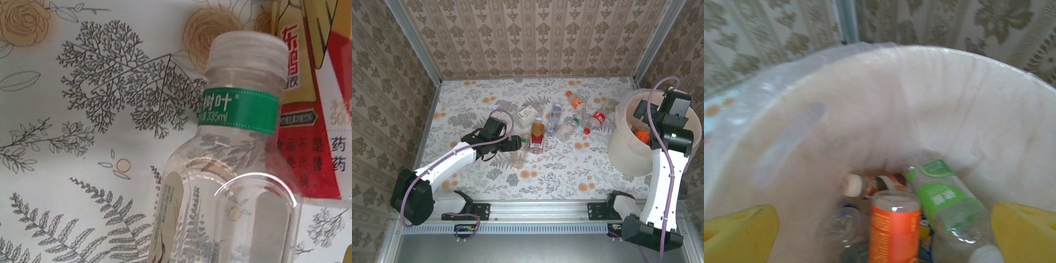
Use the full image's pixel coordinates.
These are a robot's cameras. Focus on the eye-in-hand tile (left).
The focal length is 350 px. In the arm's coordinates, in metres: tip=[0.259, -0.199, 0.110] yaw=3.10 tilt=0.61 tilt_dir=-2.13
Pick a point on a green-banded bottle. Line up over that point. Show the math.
Green-banded bottle: pixel (228, 214)
Spot straight below the gripper: (110, 211)
Offset right in the picture ≈ 0.039 m
Offset up in the picture ≈ 0.005 m
Picture right, in the arm's axes = (cos(yaw), sin(yaw)) = (cos(3.10), sin(3.10)) = (-0.999, 0.042)
Picture up, in the arm's axes = (-sin(yaw), cos(yaw)) = (-0.042, -0.999)
Move = offset right × picture right + offset up × picture up = 0.039 × (-0.999, 0.042) + 0.005 × (-0.042, -0.999) = (-0.039, -0.003) m
Goal = tip + move = (0.259, -0.199) + (-0.039, -0.003) = (0.220, -0.202) m
Distance to move = √((-0.039)² + (-0.003)²) = 0.039 m
Lined up already (within 0.02 m)? 0.039 ≥ 0.02, so no
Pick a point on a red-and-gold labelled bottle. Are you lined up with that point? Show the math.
Red-and-gold labelled bottle: pixel (345, 89)
Spot straight below the gripper: (110, 211)
Offset right in the picture ≈ 0.097 m
Offset up in the picture ≈ 0.058 m
Picture right, in the arm's axes = (cos(yaw), sin(yaw)) = (cos(3.10), sin(3.10)) = (-0.999, 0.042)
Picture up, in the arm's axes = (-sin(yaw), cos(yaw)) = (-0.042, -0.999)
Move = offset right × picture right + offset up × picture up = 0.097 × (-0.999, 0.042) + 0.058 × (-0.042, -0.999) = (-0.099, -0.054) m
Goal = tip + move = (0.259, -0.199) + (-0.099, -0.054) = (0.160, -0.253) m
Distance to move = √((-0.099)² + (-0.054)²) = 0.113 m
Lined up (within 0.02 m)? 0.113 ≥ 0.02, so no
